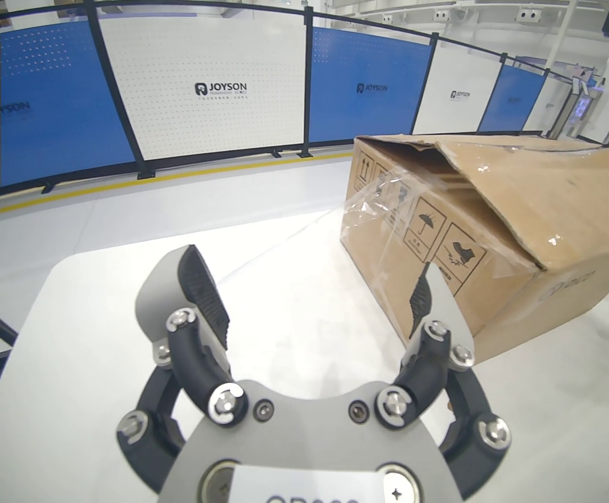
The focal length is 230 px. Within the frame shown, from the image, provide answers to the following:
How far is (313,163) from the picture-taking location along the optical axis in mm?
2253

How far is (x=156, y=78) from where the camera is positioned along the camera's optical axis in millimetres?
1524

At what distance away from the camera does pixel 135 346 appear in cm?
23.2

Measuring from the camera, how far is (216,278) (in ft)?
1.008

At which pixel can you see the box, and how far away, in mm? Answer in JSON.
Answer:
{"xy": [523, 238], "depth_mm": 125}

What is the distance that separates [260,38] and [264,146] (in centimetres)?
81.3

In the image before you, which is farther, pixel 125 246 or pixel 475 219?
pixel 125 246

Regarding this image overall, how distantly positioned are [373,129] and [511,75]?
226.1cm

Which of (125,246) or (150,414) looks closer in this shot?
(150,414)

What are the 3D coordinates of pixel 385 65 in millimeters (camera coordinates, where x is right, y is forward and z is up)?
(722, 2136, 1819)

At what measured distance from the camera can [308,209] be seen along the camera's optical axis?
5.294ft

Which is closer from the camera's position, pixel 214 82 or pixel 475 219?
pixel 475 219

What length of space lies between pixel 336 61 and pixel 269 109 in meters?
0.741

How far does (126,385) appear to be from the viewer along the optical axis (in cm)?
20.4

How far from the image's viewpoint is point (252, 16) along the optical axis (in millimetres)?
1551

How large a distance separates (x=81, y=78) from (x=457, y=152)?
223.3 centimetres

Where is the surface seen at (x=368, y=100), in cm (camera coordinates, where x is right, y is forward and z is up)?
(59.3, 231.7, 156.4)

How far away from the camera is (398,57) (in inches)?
83.98
